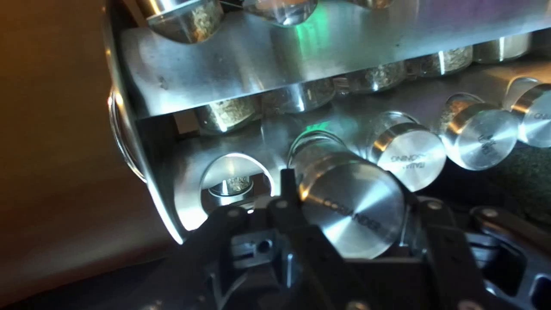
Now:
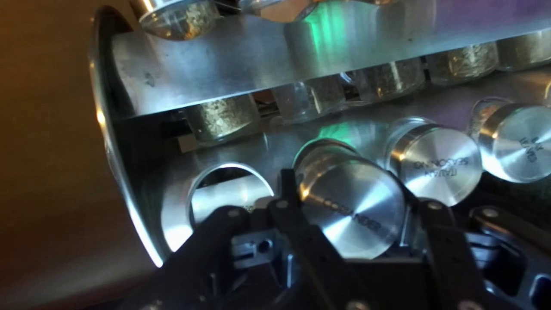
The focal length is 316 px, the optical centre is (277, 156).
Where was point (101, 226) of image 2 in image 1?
[105, 202]
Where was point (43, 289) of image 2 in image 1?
[52, 260]
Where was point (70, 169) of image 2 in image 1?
[74, 149]
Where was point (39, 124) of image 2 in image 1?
[43, 106]
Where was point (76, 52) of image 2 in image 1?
[76, 35]
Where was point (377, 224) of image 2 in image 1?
moved
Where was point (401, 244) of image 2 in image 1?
moved
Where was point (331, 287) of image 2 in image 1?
on the gripper
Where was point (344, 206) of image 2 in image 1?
moved
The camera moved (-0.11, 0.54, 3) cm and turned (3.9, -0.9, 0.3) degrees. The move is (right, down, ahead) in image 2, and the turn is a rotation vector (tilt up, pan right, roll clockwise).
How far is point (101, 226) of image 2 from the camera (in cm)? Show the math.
Same point in image 1: (105, 202)
Lens distortion: small
Corrected for the turn = (105, 202) rotated by (-3.9, 0.9, -0.3) degrees = (110, 225)
Parallax in x = 110 − 101 = 9 px, too small to triangulate
Estimated depth ≈ 53.8 cm
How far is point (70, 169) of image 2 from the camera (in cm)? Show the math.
Same point in image 1: (74, 149)
Lens distortion: small
Corrected for the turn = (74, 149) rotated by (-3.9, 0.9, -0.3) degrees = (81, 172)
Parallax in x = 81 − 70 = 11 px
Pixels from centre = 81 − 277 = -196 px
Depth = (focal length × move right − pixels from centre × move ahead) / parallax = (316 × (-0.11) − (-196) × 3) / 11 = (-34.76 − (-588)) / 11 = 553.24 / 11 = 50.3 cm
